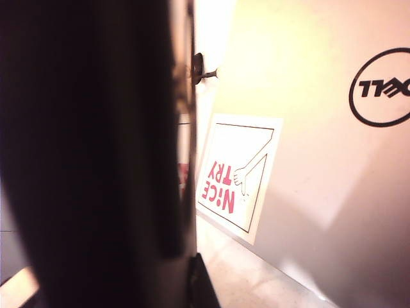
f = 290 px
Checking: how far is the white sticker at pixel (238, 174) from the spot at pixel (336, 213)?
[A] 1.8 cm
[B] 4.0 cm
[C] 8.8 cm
C
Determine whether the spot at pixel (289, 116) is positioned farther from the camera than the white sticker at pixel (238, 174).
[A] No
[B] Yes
A
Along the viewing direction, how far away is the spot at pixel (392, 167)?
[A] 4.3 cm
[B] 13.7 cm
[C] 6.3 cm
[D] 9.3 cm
B
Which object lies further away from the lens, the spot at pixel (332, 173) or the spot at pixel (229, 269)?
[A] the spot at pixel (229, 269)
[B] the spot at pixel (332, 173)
A
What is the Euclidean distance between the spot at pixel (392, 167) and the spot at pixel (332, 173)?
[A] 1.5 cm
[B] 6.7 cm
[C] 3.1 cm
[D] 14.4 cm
C
